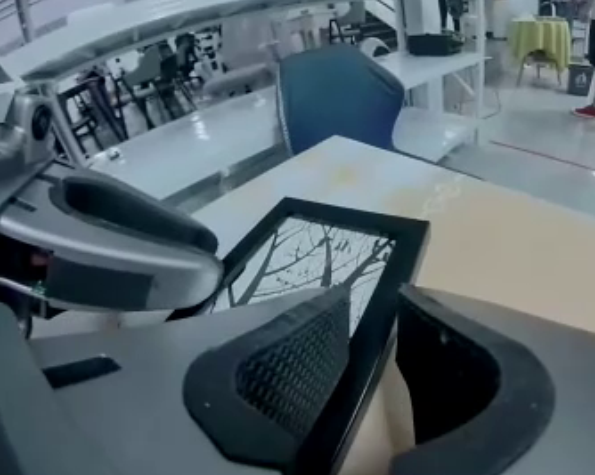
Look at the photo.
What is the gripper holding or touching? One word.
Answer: Frame
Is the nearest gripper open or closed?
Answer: It is partly open, with a gap between its fingers.
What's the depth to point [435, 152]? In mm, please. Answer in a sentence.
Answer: Judging by eye, point [435, 152] is 1278 millimetres from the camera.
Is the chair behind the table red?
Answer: No, the chair is blue.
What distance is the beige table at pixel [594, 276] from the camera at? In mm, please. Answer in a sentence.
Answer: Seen from the camera, the beige table at pixel [594, 276] lies at a depth of 101 millimetres.
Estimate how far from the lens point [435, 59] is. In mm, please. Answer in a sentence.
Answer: In camera coordinates, point [435, 59] has a depth of 1076 millimetres.
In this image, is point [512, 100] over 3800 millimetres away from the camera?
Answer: no
